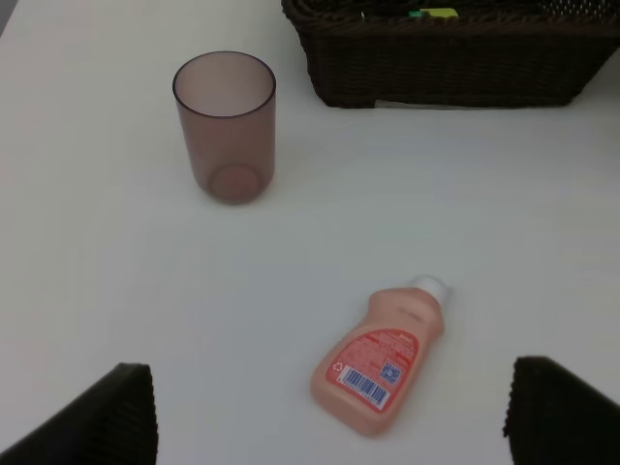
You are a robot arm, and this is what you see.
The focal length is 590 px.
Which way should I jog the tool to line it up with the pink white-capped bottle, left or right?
Right
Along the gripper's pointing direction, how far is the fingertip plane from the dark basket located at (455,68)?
Approximately 401 mm
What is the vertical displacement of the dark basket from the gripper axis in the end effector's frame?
12 mm up
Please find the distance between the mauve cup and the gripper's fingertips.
Approximately 287 mm
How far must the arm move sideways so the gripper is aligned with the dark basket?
115 mm to the right
